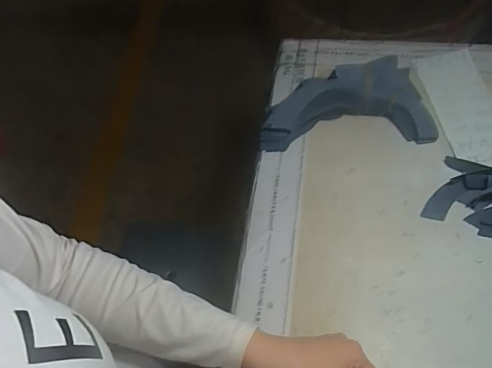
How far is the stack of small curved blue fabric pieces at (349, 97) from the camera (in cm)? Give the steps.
Edge pixels: (260, 134), (436, 124)
Actual size ≈ 24.6 cm
Size in pixels = √((436 - 260)² + (134 - 124)²) = 176 px
Focal length ≈ 430 px
Distance = focal length × actual size / size in pixels = 430 × 24.6 / 176 = 60.1 cm
